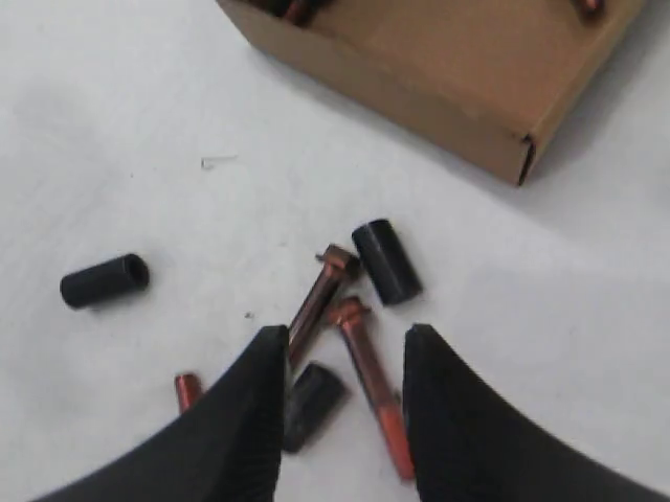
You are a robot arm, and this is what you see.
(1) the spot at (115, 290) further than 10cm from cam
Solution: Yes
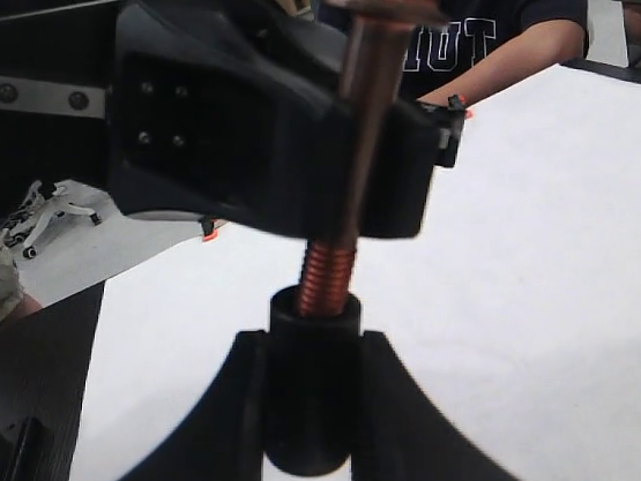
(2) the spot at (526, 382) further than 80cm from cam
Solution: No
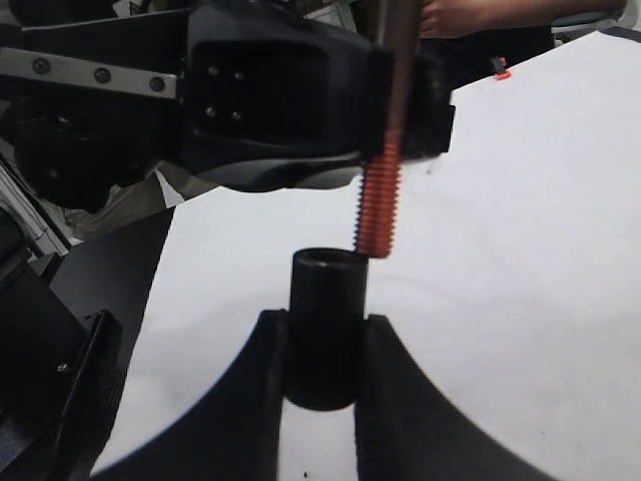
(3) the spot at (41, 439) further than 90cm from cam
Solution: No
